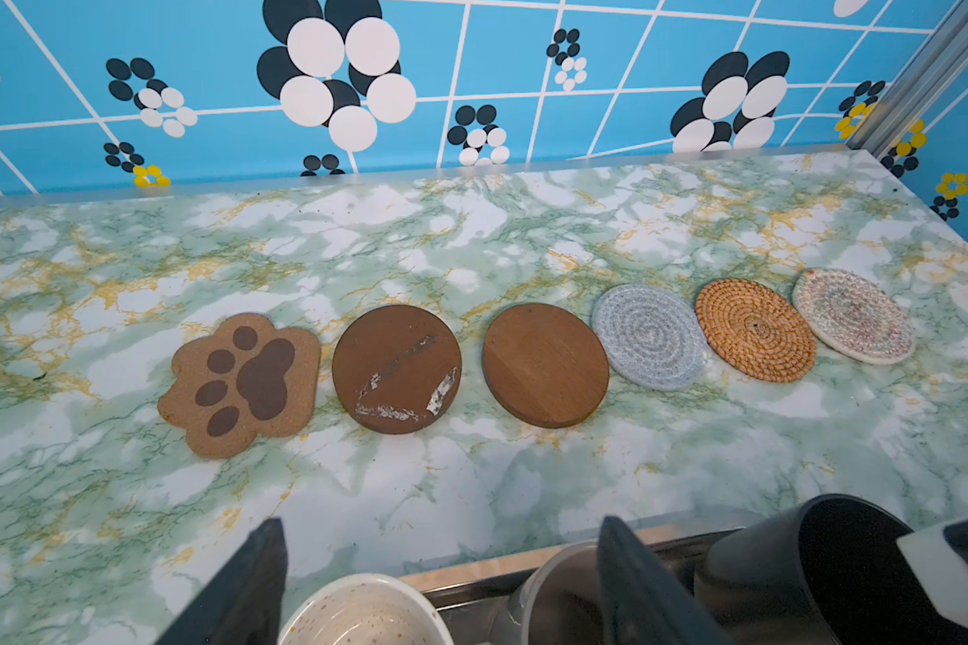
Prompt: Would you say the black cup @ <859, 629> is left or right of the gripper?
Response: Right.

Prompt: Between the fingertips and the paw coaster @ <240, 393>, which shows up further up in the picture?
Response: The paw coaster @ <240, 393>.

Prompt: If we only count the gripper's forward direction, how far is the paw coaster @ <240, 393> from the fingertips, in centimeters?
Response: ~23.1 centimeters.

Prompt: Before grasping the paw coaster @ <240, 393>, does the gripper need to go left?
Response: Yes.

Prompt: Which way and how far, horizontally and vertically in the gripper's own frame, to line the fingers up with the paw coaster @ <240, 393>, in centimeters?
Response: Left by 15.6 centimeters and down by 15.6 centimeters.

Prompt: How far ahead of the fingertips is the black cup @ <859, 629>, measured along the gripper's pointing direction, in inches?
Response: ~3.2 inches.

